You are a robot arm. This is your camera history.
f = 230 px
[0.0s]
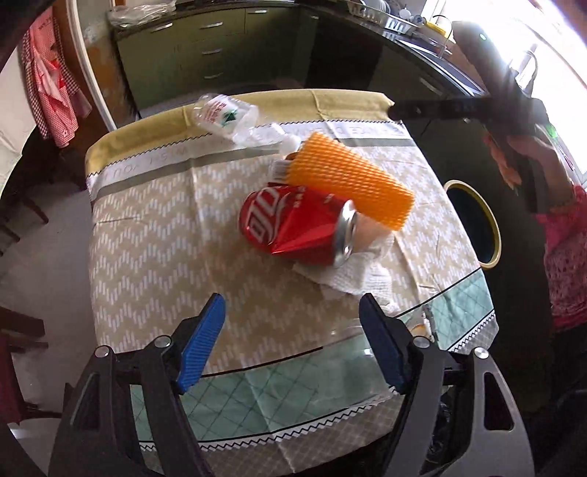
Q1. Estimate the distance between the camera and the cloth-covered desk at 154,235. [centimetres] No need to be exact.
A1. It's roughly 25 cm from the lens.

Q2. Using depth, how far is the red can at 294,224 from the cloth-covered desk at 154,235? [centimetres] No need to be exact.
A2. 18 cm

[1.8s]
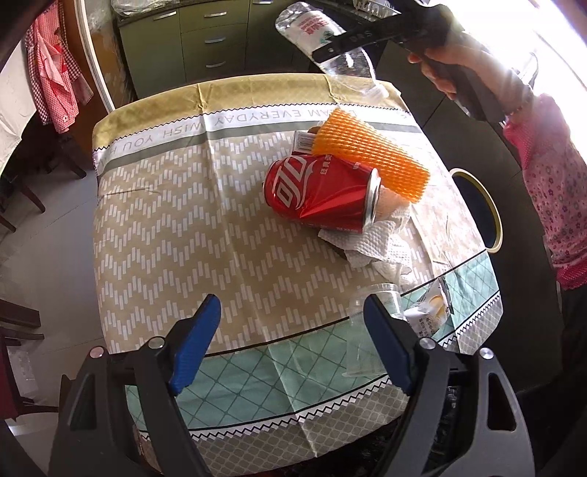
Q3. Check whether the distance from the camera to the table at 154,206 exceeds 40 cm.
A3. no

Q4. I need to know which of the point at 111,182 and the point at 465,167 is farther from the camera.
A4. The point at 465,167 sits farther back.

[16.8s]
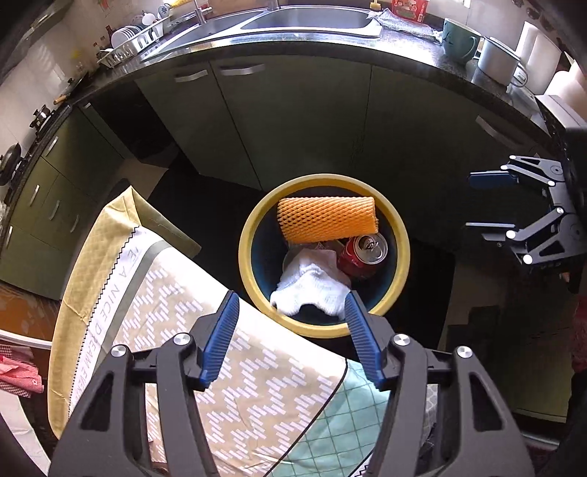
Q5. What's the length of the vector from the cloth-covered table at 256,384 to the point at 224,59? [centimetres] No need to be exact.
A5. 63 cm

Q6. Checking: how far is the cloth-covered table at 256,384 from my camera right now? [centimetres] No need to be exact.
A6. I'd estimate 20 cm.

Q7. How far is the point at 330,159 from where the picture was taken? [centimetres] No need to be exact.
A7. Approximately 64 cm.

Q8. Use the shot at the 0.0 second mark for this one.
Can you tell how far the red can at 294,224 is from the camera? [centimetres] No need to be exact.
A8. Around 21 cm.

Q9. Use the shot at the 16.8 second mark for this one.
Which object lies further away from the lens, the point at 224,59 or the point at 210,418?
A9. The point at 224,59 lies farther out.

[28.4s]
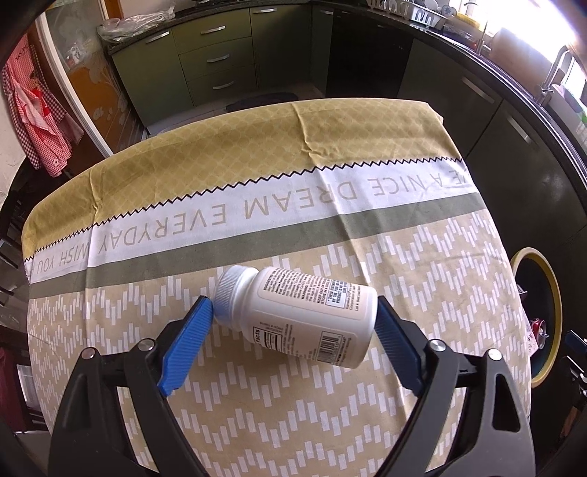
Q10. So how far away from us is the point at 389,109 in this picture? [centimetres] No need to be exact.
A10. I'd estimate 21 cm.

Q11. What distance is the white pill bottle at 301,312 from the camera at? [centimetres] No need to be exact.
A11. The camera is 10 cm from the white pill bottle at 301,312.

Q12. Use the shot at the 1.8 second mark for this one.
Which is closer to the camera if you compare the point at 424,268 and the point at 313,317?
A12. It looks like the point at 313,317 is nearer.

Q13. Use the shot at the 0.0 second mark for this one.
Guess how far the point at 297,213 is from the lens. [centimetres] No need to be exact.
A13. The point at 297,213 sits about 21 cm away.

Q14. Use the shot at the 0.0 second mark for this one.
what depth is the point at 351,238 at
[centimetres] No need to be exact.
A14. About 21 cm from the camera.

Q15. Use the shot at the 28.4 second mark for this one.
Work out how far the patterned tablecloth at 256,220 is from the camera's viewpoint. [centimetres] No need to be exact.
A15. 17 cm, roughly.

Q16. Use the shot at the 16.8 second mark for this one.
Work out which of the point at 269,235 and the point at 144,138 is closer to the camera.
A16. Going with the point at 269,235.

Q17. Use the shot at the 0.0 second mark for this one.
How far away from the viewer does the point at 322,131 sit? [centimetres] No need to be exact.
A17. It's about 36 cm away.

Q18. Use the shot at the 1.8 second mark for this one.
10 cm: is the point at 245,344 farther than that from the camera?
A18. yes

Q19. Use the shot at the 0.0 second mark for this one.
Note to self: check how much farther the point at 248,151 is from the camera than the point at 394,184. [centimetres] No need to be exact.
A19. The point at 248,151 is farther by 10 cm.

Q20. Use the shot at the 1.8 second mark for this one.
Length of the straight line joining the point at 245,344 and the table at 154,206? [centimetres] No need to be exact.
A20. I get 19 cm.

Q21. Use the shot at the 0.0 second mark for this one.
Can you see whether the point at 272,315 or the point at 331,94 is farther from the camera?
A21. The point at 331,94.

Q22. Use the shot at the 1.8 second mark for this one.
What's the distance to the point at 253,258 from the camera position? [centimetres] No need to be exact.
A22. 23 cm from the camera.

